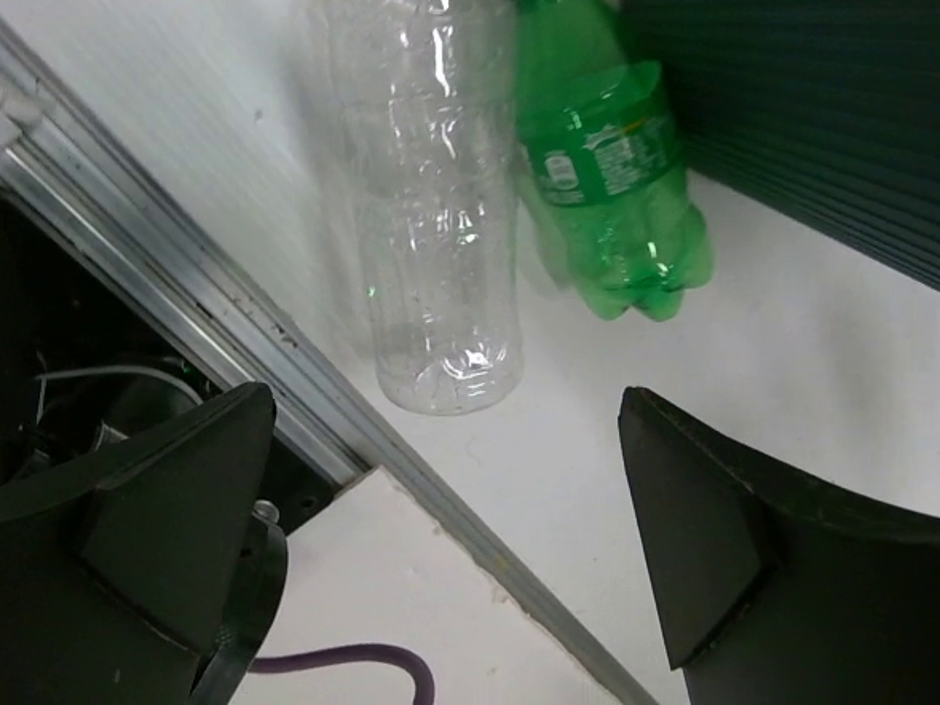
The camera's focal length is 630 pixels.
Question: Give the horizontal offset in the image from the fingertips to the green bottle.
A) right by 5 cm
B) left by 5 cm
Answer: A)

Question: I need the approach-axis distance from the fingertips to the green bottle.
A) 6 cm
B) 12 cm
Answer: B)

